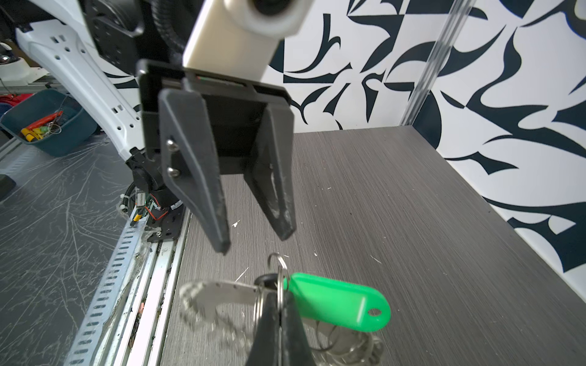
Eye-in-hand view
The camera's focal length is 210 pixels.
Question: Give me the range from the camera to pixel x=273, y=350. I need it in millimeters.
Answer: 64 millimeters or so.

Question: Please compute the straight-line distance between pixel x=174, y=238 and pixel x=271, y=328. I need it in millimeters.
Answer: Estimated: 404 millimeters.

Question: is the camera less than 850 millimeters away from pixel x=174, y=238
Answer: Yes.

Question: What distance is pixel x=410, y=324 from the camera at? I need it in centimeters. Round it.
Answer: 33 centimeters from the camera.

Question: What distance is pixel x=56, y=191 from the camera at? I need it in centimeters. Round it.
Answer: The camera is 50 centimeters from pixel x=56, y=191.

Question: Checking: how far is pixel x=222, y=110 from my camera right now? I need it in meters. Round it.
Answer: I'd estimate 0.13 meters.

